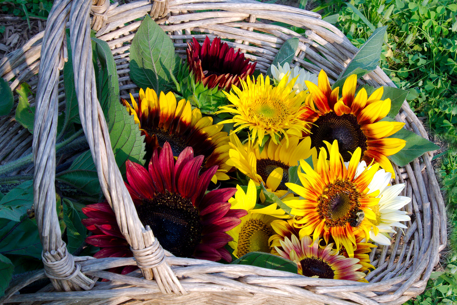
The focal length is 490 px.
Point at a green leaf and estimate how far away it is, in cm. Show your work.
Pixel: (70, 90)
Edges: (67, 36), (72, 122)
Apparent span = √((72 − 67)² + (122 − 36)²) = 86 px
Physical span ≈ 9.1 cm
Distance = focal length × physical span / apparent span = 490 × 9.1 / 86 = 51.8 cm
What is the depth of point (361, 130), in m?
0.524
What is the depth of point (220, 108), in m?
0.520
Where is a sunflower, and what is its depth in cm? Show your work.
Pixel: (172, 208)
Edges: (83, 209), (245, 211)
Apparent span = √((245 − 83)² + (211 − 209)²) = 162 px
Physical span ≈ 14.7 cm
Distance = focal length × physical span / apparent span = 490 × 14.7 / 162 = 44.5 cm
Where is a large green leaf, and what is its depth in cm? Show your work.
Pixel: (151, 57)
Edges: (147, 15), (156, 92)
Apparent span = √((156 − 147)² + (92 − 15)²) = 78 px
Physical span ≈ 8.9 cm
Distance = focal length × physical span / apparent span = 490 × 8.9 / 78 = 55.9 cm
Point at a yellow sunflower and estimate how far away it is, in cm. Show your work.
Pixel: (334, 198)
Edges: (335, 140), (336, 248)
Apparent span = √((336 − 335)² + (248 − 140)²) = 108 px
Physical span ≈ 10.4 cm
Distance = focal length × physical span / apparent span = 490 × 10.4 / 108 = 47.2 cm
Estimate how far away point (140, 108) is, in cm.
49.9
